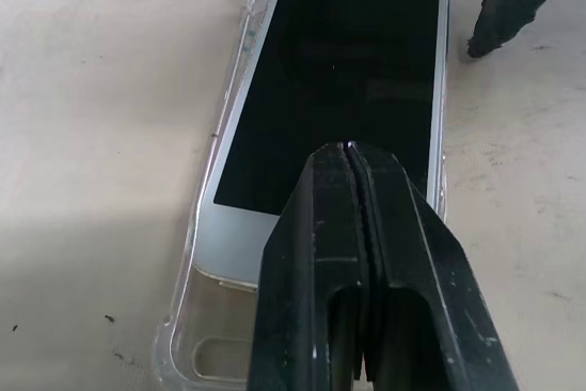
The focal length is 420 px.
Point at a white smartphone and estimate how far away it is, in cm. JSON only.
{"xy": [379, 16], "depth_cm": 13.1}
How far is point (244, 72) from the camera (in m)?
0.121
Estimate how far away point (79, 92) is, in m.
0.122
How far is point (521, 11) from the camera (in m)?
0.118
